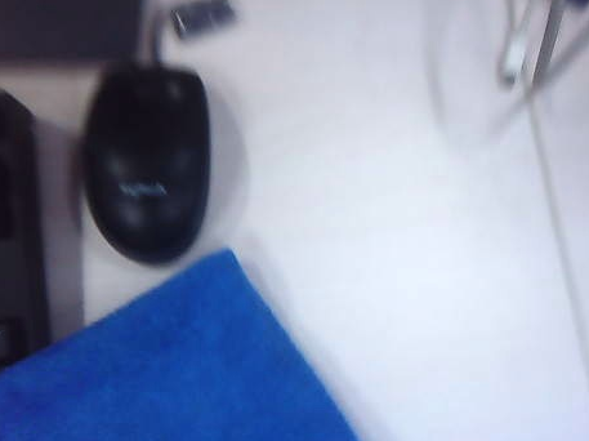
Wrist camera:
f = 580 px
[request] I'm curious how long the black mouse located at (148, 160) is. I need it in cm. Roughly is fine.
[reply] about 11 cm
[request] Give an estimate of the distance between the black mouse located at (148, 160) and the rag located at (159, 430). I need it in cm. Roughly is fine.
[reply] about 13 cm
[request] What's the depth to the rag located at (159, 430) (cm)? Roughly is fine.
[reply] about 27 cm
